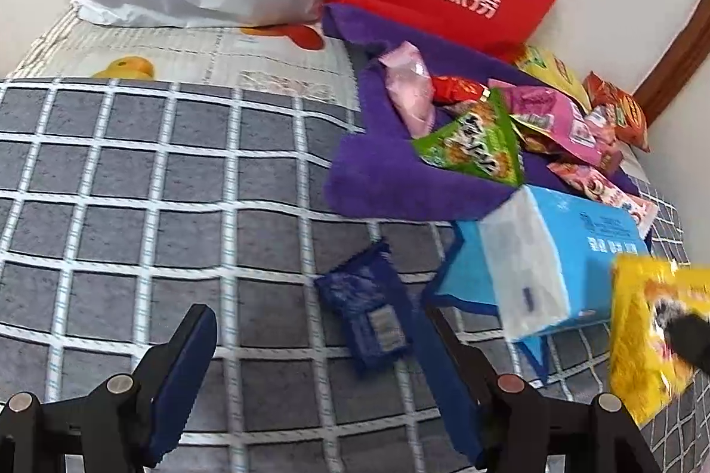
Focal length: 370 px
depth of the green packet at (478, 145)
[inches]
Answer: Roughly 9.0 inches.
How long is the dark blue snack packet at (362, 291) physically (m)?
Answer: I make the dark blue snack packet at (362, 291) about 0.056 metres.
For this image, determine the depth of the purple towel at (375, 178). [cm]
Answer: The purple towel at (375, 178) sits about 20.1 centimetres away.
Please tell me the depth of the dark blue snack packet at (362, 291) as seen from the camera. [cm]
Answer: Maybe 17.8 centimetres.
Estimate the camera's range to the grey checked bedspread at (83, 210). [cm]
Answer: Around 17.2 centimetres.
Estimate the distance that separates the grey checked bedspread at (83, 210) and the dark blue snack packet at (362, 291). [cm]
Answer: approx 15.5 centimetres
